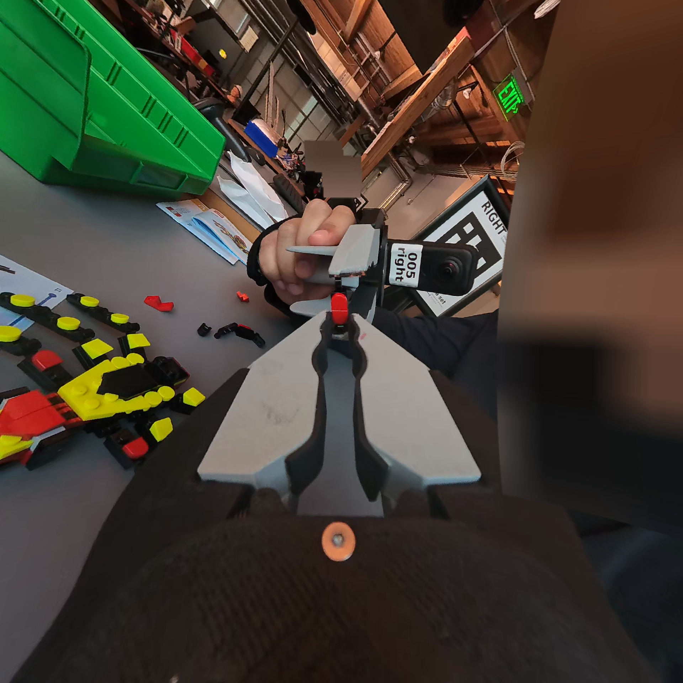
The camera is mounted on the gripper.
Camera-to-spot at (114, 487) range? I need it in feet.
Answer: 0.4 feet
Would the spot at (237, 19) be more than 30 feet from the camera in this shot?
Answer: no
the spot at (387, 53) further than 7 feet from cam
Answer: yes
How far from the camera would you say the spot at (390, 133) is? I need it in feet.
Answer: 10.7 feet
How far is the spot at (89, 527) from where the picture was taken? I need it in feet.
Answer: 0.4 feet
